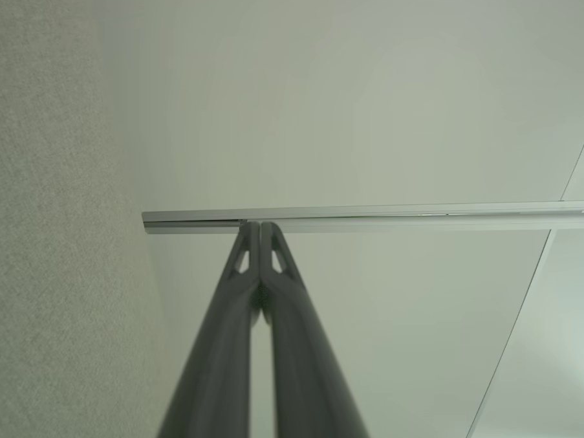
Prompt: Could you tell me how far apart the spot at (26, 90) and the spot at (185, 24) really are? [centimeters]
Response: I get 45.5 centimeters.

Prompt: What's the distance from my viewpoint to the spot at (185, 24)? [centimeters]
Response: The depth is 55.9 centimeters.

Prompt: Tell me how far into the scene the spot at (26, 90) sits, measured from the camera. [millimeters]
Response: Depth: 195 millimeters.

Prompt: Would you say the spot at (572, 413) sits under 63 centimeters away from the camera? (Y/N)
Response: N

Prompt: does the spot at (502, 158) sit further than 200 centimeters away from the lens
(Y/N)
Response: N

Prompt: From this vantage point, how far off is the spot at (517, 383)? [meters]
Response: The camera is 1.030 meters from the spot at (517, 383).

